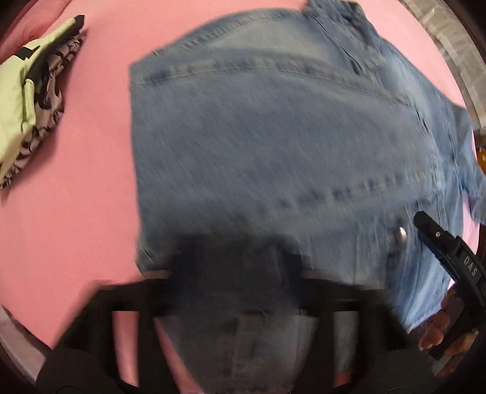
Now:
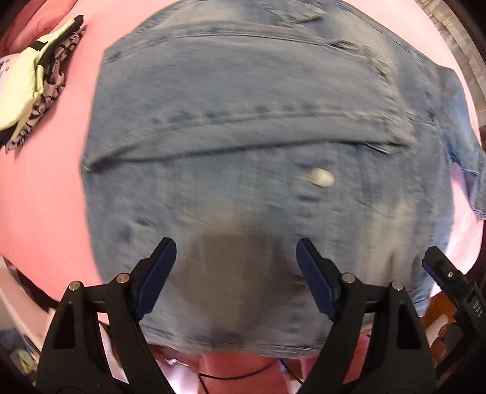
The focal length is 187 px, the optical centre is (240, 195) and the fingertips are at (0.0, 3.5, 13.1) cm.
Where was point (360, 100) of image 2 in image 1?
[420, 160]
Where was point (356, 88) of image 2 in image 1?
[416, 149]
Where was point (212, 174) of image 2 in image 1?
[329, 249]
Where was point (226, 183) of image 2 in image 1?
[342, 256]
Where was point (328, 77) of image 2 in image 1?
[402, 141]
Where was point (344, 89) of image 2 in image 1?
[412, 153]
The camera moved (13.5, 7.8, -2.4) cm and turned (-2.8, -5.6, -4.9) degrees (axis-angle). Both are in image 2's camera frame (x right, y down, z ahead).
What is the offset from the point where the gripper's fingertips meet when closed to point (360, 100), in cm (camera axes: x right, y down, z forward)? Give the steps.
Same point in image 1: (420, 160)
Lens distortion: too large to triangulate
Depth by eye ≈ 16.3 cm
Right of the camera ≈ 13.9 cm
Down from the camera ≈ -11.0 cm
Offset = (right, down, depth) - fingertips = (13.9, -11.0, 16.3) - (0.0, 3.5, 13.1) = (13.9, -14.5, 3.2) cm
Is that point where the fingertips would close? no
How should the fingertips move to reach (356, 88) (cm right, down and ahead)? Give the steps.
Same point in image 1: (416, 149)
Lens distortion: too large to triangulate
Depth by eye ≈ 16.3 cm
Right of the camera ≈ 13.9 cm
Down from the camera ≈ -12.7 cm
Offset = (right, down, depth) - fingertips = (13.9, -12.7, 16.3) - (0.0, 3.5, 13.1) = (13.9, -16.2, 3.2) cm
Is that point where the fingertips would close? no
